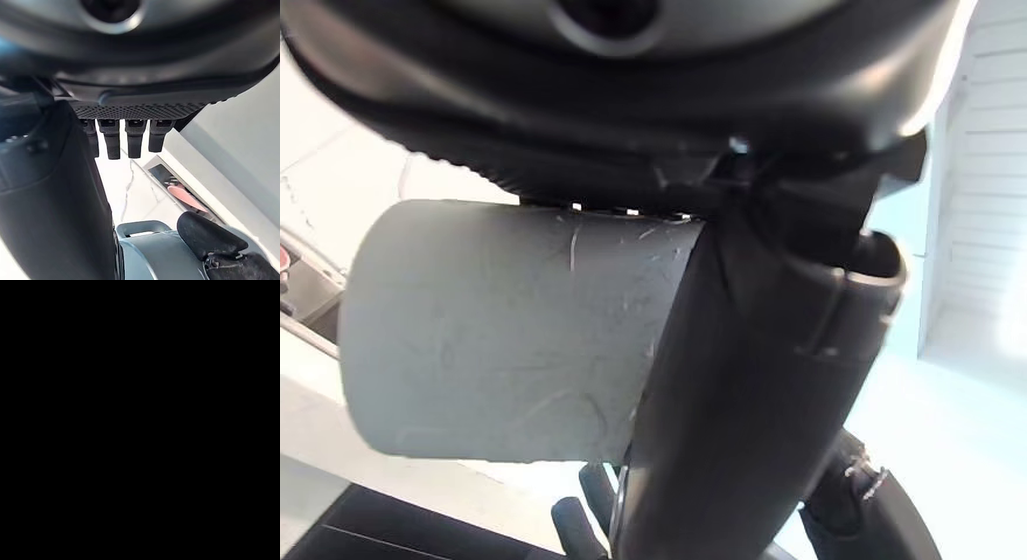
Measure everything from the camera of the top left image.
Question: How far is point <120, 230> from point <210, 118>? Report lengths in inches.
Answer: 11.1

Question: Judging from the image, how far is point <263, 73> from point <43, 165>? Report lengths in inches.
Answer: 2.7

Question: How far is point <210, 118> from me, looking through this camera? Report lengths in inches.
Answer: 14.0

Question: How far apart are point <92, 234> and point <187, 49> in real space, point to point? Report lengths in inches.
Answer: 2.5

